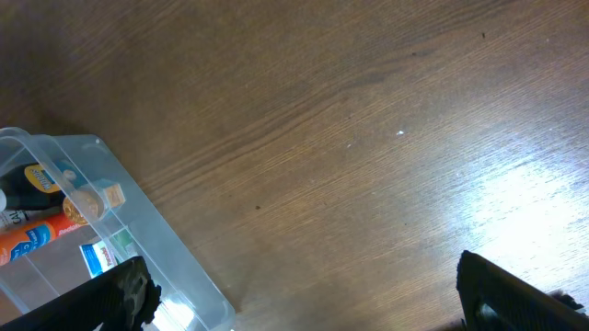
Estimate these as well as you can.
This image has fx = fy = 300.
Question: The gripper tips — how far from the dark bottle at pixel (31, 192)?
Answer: 0.342 m

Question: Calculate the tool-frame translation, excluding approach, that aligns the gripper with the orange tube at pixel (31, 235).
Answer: left: 0.258 m, down: 0.114 m

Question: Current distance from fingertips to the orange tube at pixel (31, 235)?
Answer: 0.326 m

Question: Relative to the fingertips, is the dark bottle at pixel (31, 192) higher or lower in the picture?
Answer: higher

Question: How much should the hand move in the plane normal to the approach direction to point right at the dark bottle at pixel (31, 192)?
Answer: left: 0.270 m, down: 0.082 m

